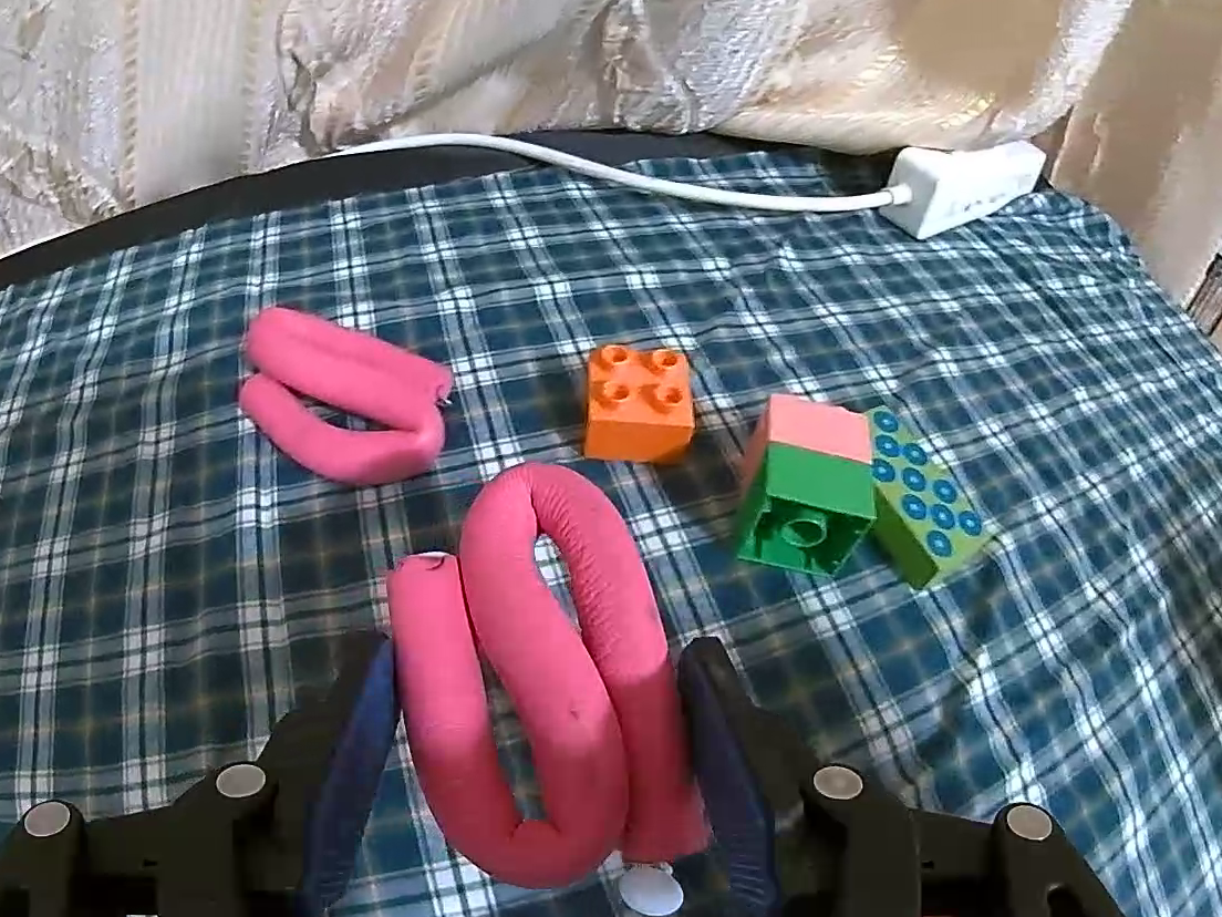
To land on the orange block at pixel column 641, row 398, should the plaid cloth at pixel column 8, row 558 move up or down on screen?
Answer:
up
Determine if the plaid cloth at pixel column 8, row 558 sits right or left of the orange block at pixel column 641, row 398 in the picture.
Answer:
left
Is the orange block at pixel column 641, row 398 narrow enough to be grasped by fingers that can open only to 0.02 metres?
Answer:
no
